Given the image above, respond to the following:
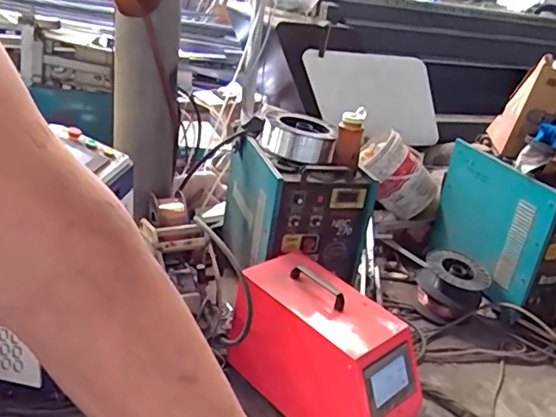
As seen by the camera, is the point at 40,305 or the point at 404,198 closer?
the point at 40,305

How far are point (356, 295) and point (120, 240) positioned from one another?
136.3 centimetres

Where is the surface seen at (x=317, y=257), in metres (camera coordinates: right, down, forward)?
(0.135, 0.168, 1.880)

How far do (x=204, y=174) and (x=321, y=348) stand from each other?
1.362 meters

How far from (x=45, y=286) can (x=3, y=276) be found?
0.069ft

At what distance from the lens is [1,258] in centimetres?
27.4

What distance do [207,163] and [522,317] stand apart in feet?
5.198

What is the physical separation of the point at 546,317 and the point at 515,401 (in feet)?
1.522

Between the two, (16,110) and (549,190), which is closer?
(16,110)

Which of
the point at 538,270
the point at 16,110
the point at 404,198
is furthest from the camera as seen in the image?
the point at 404,198

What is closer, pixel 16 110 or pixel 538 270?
pixel 16 110

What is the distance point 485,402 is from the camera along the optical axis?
1.850m

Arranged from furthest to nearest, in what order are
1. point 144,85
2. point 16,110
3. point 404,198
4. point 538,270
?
point 404,198 → point 538,270 → point 144,85 → point 16,110

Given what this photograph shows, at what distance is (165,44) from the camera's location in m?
1.795

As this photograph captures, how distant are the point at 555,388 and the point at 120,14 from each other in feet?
6.490

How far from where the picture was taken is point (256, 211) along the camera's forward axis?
197.3 cm

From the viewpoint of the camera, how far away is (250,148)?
6.636 ft

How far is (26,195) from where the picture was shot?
0.863 ft

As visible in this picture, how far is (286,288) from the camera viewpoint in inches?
64.09

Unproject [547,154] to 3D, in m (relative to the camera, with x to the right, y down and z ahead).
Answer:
(0.992, -0.198, 1.998)

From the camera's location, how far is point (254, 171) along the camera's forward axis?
1975 mm

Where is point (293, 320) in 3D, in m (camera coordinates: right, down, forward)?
(0.045, 0.312, 1.523)

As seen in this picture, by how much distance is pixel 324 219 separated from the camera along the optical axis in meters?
1.897
